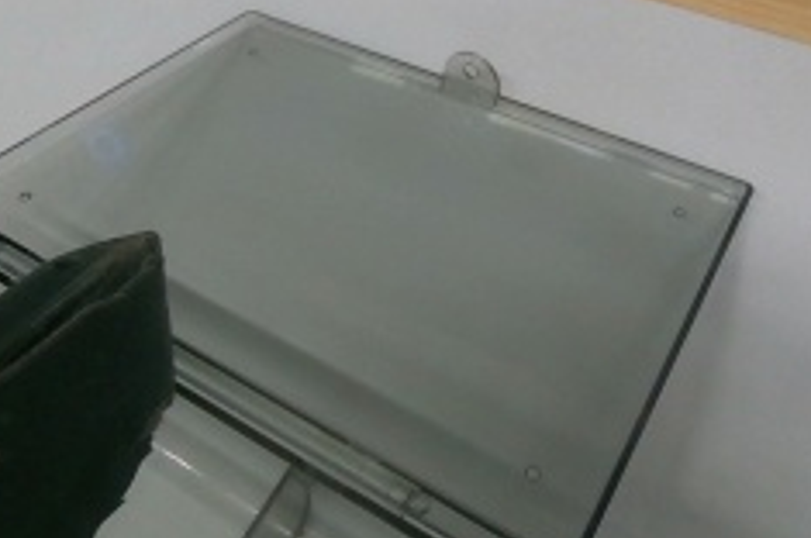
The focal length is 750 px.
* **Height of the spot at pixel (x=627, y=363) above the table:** 0.0 in
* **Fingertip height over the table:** 3.3 in
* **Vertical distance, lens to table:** 7.2 in
